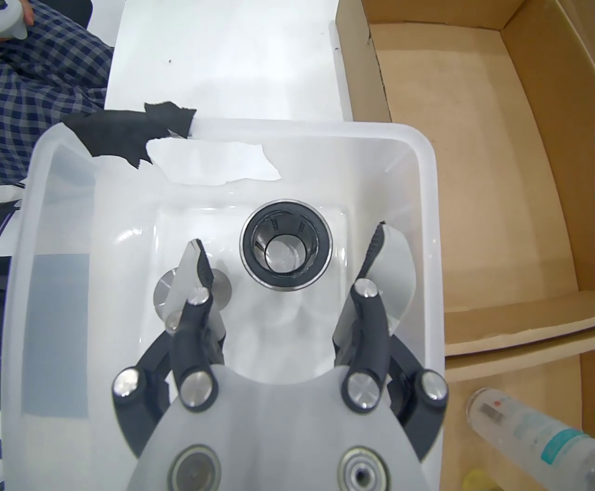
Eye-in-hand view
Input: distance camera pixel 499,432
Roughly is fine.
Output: 136 mm
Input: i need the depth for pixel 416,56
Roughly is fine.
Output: 219 mm
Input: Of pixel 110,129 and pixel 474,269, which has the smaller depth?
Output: pixel 110,129
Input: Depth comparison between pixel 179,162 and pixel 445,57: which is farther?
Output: pixel 445,57
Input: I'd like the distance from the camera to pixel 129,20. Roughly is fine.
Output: 230 mm
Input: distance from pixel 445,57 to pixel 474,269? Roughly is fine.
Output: 222 mm
